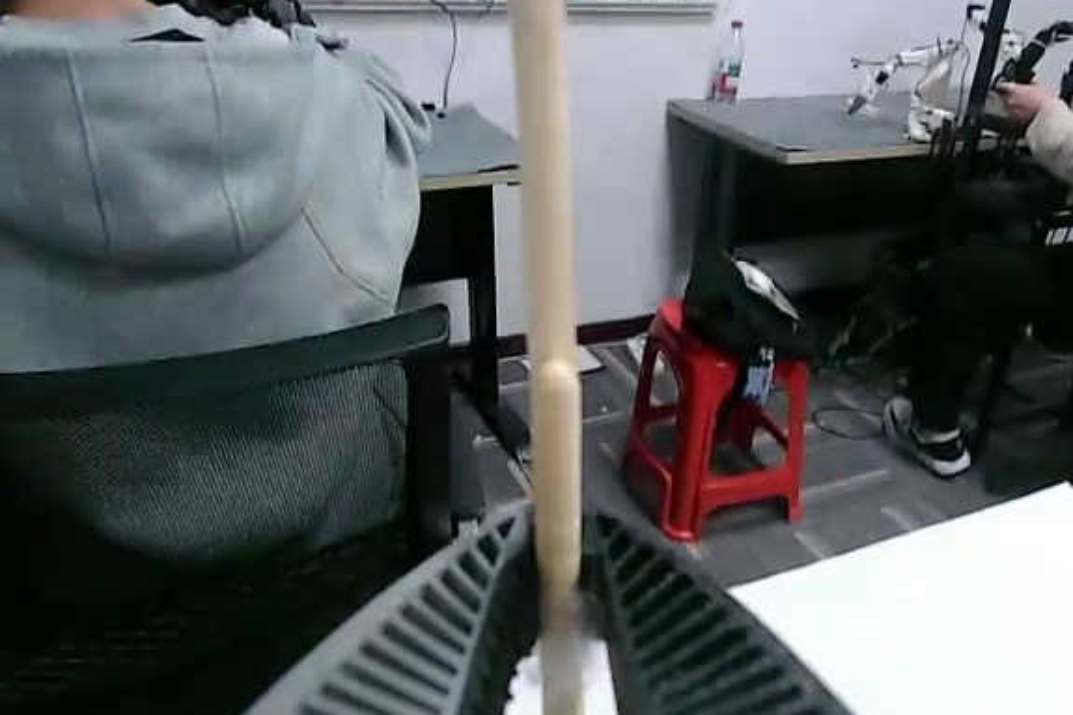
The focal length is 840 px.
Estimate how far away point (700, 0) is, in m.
2.139
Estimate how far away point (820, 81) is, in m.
2.402
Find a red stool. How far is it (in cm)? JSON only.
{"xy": [706, 374], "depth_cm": 158.1}
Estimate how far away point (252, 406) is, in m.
0.613
